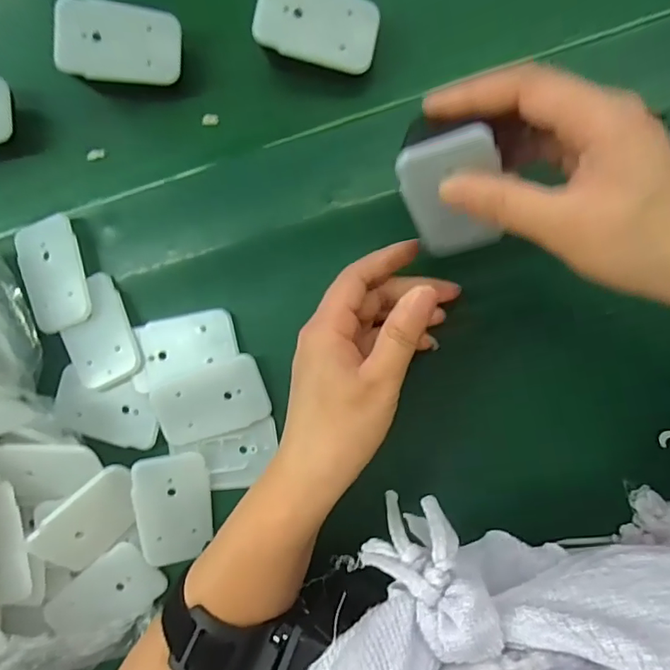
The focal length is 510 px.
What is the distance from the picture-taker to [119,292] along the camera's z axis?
31.9 centimetres

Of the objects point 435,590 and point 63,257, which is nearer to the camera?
point 435,590

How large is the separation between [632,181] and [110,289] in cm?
28.5

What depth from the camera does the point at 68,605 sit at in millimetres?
316

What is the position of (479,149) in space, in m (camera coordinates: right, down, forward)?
(0.063, -0.080, 0.218)

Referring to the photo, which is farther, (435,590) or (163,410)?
(163,410)

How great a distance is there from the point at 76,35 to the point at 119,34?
2.3 cm

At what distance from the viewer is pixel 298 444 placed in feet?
0.782

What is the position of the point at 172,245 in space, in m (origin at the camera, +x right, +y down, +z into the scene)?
(-0.103, -0.057, 0.326)

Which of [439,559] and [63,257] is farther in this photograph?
[63,257]

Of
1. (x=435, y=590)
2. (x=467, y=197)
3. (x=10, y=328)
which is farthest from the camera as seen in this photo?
(x=10, y=328)

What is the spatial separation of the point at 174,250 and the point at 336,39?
0.522 ft

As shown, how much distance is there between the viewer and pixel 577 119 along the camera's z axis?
0.642 feet

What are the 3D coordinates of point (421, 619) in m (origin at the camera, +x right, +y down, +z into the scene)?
(0.031, 0.102, 0.182)

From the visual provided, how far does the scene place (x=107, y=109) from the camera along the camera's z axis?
33.1cm

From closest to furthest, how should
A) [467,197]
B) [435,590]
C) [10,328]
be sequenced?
[435,590] < [467,197] < [10,328]

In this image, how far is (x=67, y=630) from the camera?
314 mm

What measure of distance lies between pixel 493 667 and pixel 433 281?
18.2 centimetres

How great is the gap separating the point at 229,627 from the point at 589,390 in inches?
9.36

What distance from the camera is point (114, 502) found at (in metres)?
0.307

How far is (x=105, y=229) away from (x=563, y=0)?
617mm

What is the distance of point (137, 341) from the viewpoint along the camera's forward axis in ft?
1.036

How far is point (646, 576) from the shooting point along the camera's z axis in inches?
7.49
